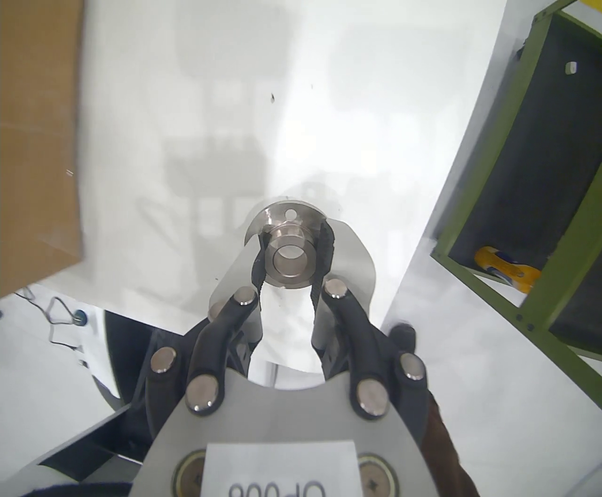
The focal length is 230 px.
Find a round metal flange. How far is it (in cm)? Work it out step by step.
Location: (291, 223)
Edge pixels: (273, 285), (290, 200)
Size in the image = sqrt((290 - 273)**2 + (285 - 200)**2) = 87 px
Actual size ~ 5.0 cm
Distance from the camera = focal length * actual size / size in the image = 230 * 5.0 / 87 = 13.2 cm
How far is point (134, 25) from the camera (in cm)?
13.2
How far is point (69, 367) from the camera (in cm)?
114.0
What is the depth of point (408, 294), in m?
0.81
